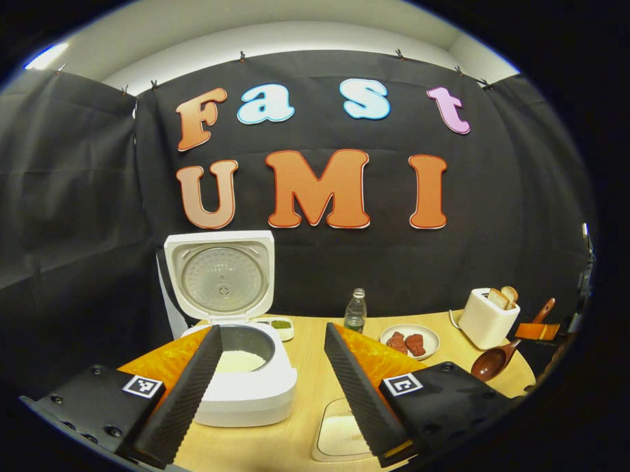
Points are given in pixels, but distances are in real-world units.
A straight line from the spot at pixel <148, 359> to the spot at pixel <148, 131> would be 1.294 meters long.
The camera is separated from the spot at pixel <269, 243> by 0.440 meters.
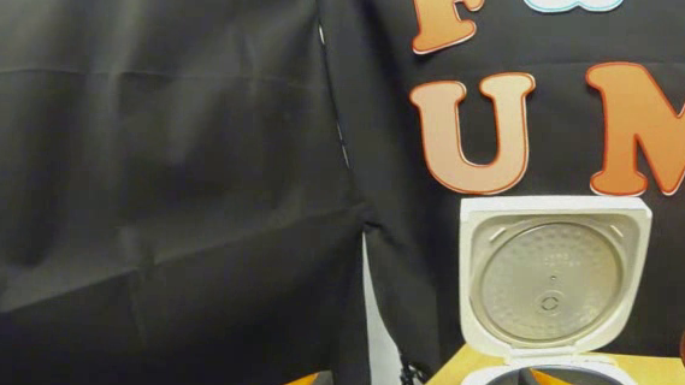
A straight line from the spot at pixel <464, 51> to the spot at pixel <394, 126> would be 0.331 meters long.
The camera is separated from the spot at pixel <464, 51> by 0.861 meters.
